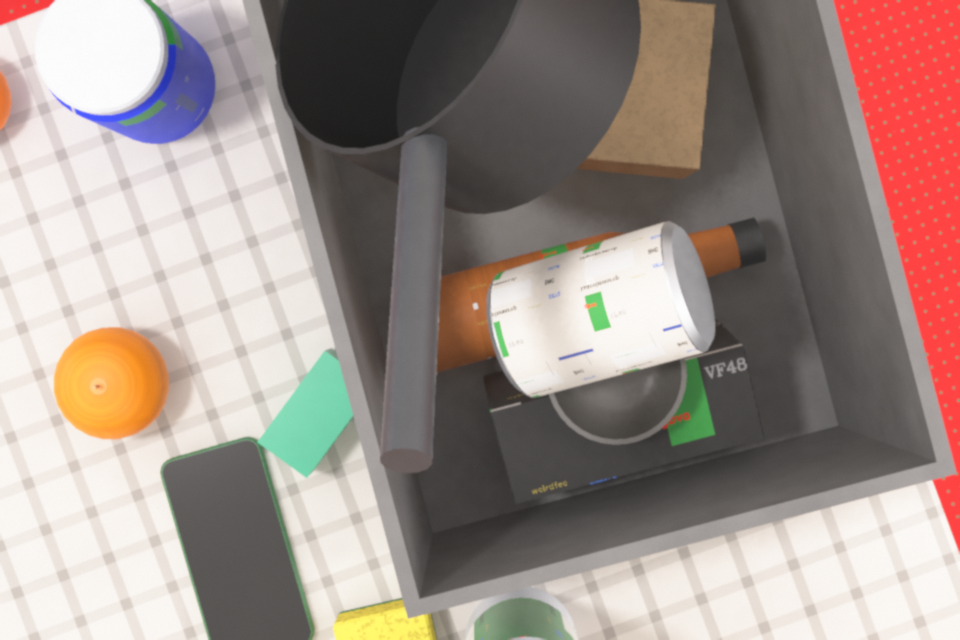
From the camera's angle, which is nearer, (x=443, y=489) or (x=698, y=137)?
(x=698, y=137)

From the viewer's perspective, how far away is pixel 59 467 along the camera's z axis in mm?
1005

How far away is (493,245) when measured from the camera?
1.00 metres

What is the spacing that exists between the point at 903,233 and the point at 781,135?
897mm

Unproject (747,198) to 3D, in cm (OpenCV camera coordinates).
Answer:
(18.0, -8.2, 99.8)

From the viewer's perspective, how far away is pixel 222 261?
3.287 ft

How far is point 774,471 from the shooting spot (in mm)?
887

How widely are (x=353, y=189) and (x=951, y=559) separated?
47.5cm

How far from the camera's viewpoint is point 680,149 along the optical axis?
36.17 inches

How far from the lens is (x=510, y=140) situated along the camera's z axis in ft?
2.36

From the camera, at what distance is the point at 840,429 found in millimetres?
981

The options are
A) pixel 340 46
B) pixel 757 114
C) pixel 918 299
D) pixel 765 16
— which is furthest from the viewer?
pixel 918 299

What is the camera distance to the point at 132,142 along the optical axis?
39.39 inches

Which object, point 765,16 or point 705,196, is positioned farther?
point 705,196

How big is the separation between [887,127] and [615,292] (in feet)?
3.59

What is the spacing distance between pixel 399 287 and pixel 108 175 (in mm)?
417

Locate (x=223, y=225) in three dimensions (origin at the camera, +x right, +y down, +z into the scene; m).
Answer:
(-0.173, -0.064, 1.001)
